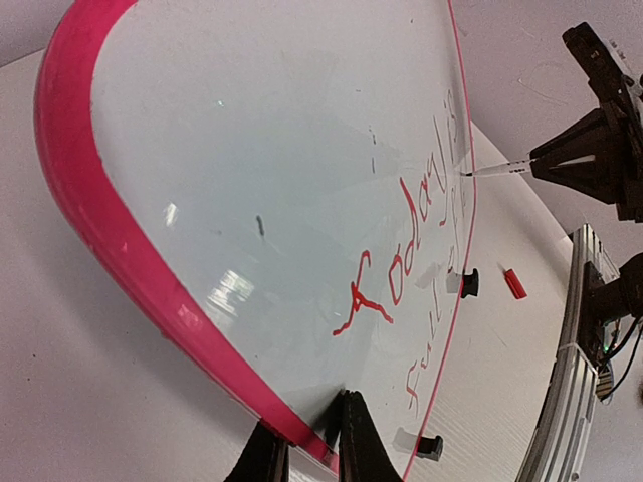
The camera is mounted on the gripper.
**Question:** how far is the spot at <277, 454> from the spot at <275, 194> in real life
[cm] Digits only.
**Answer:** 6.5

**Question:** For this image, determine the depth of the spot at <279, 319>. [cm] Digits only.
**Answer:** 8.7

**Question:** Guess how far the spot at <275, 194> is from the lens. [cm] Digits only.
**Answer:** 9.1

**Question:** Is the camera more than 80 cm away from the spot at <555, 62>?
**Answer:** no

